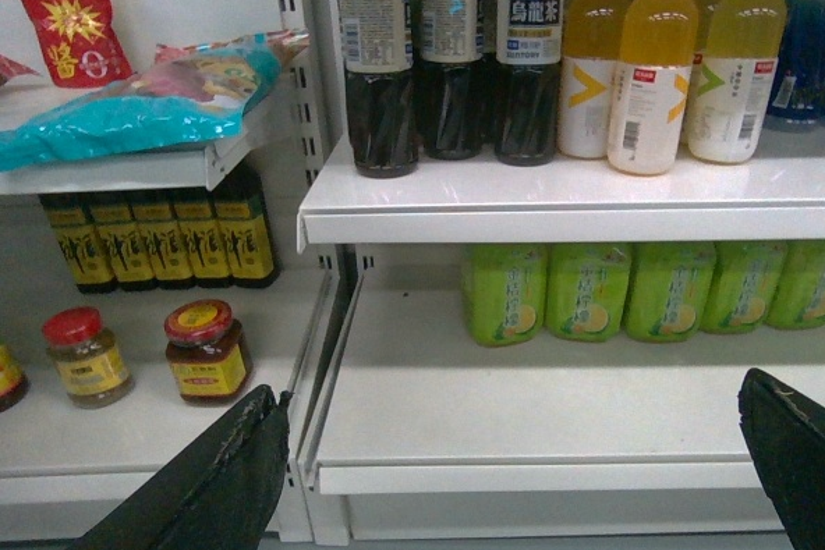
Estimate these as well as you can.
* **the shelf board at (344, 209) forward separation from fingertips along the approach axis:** 0.387 m
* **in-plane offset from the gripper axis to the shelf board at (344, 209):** left: 0.105 m, down: 0.140 m
